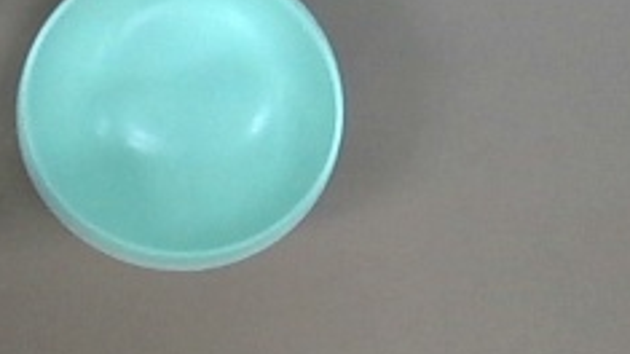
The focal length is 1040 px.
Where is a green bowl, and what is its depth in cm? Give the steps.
Location: (180, 95)
Endpoints: (20, 111), (341, 111)
Size in pixels = 341 - 20 = 321 px
Physical size ~ 14.0 cm
Distance from the camera = focal length * physical size / size in pixels = 1040 * 14.0 / 321 = 45.4 cm
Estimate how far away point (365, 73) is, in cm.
48.3
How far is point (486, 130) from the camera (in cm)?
49.2
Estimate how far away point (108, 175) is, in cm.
46.6
